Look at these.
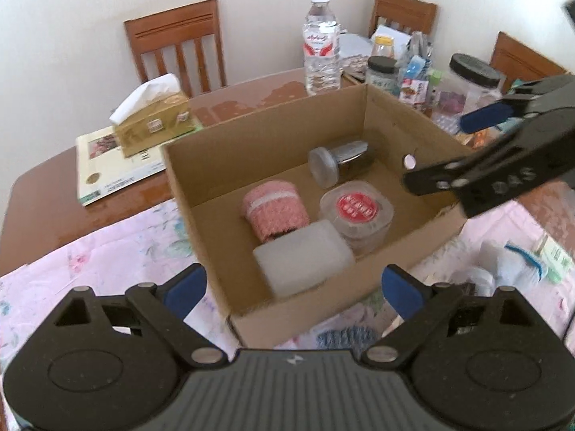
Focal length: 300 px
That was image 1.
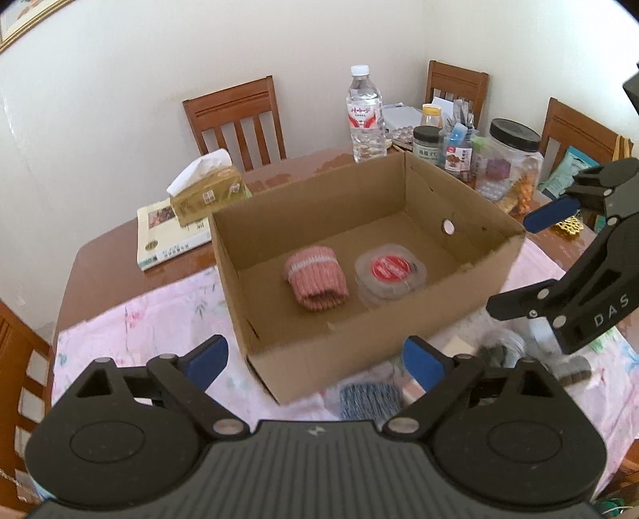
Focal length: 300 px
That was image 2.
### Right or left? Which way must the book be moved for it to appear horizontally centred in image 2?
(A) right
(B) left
(A)

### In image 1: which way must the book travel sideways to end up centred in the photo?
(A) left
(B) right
(B)

